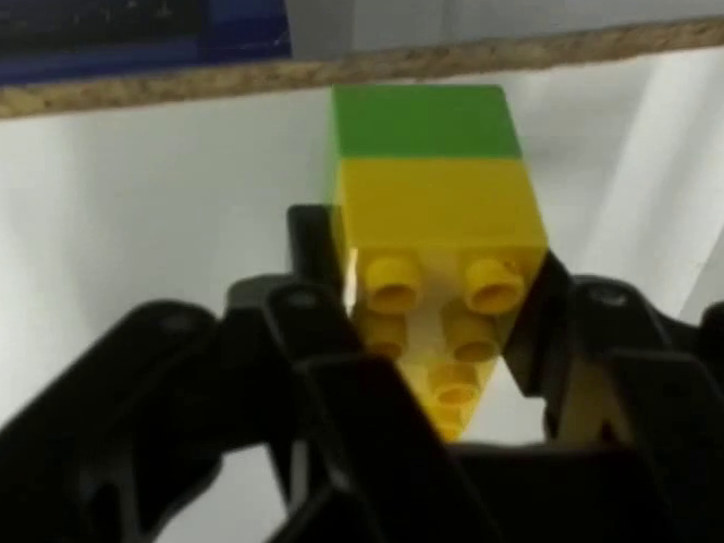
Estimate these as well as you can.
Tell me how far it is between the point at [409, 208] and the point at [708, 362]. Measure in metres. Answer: Approximately 0.051 m
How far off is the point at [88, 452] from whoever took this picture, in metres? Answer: Approximately 0.088 m
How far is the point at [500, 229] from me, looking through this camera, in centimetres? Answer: Approximately 13.8 cm
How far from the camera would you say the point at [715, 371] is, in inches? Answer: Approximately 4.9 in
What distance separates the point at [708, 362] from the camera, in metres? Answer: Approximately 0.126 m
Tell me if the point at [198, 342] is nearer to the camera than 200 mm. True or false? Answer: True
